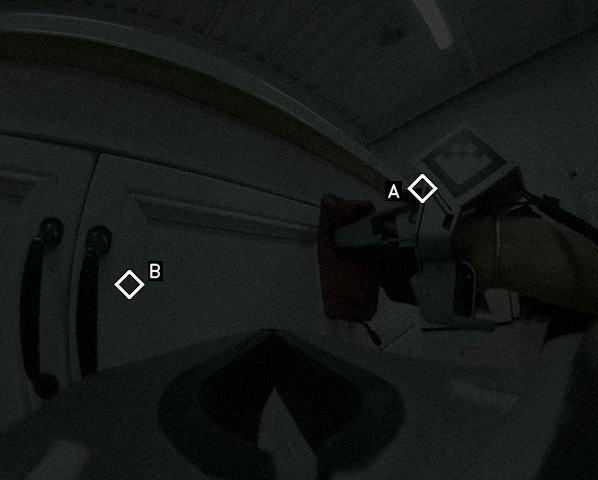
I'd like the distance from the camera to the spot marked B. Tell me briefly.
The z-distance from the camera to the spot marked B is 4.4 inches.

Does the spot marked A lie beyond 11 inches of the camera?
no

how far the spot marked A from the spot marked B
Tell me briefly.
Going straight from the spot marked A to the spot marked B covers 9.2 inches.

